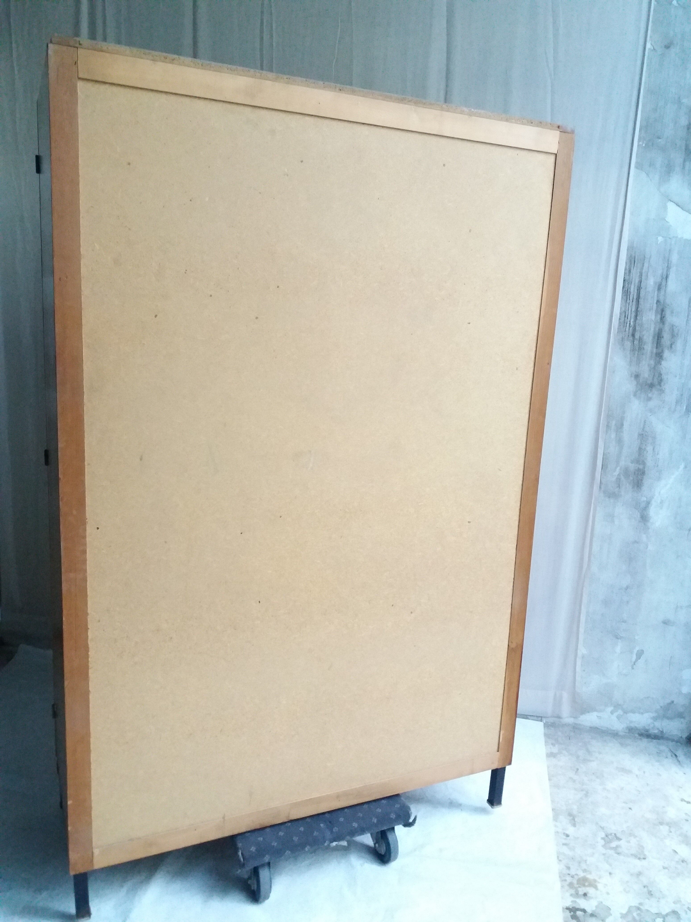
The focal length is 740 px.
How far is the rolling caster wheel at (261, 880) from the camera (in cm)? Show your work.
Opposite edges: (258, 865), (261, 903)
Actual size ≈ 9.2 cm
Size in pixels = sqrt((261 - 258)^2 + (903 - 865)^2) = 38 px
Distance from the camera = focal length * actual size / size in pixels = 740 * 9.2 / 38 = 179.2 cm
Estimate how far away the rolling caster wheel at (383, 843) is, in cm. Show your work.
Opposite edges: (381, 829), (390, 862)
Actual size ≈ 9.0 cm
Size in pixels = sqrt((390 - 381)^2 + (862 - 829)^2) = 34 px
Distance from the camera = focal length * actual size / size in pixels = 740 * 9.0 / 34 = 195.9 cm
